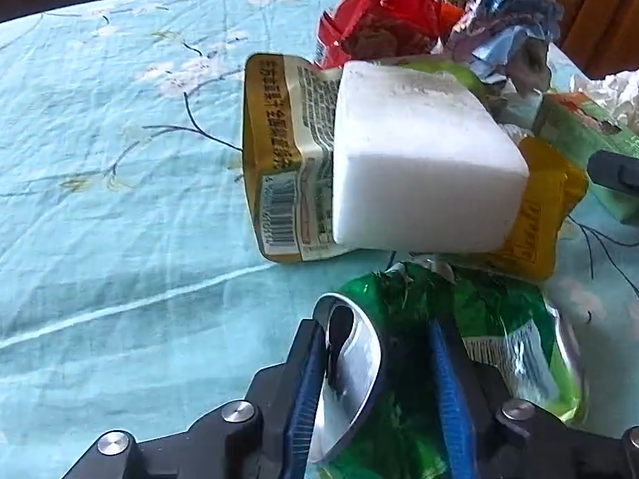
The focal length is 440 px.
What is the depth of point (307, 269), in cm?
17.9
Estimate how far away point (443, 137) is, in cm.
11.9
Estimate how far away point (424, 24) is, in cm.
23.2
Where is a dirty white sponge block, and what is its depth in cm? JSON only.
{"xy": [425, 175], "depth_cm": 11.3}
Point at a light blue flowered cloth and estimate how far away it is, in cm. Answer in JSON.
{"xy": [45, 272], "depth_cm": 14.4}
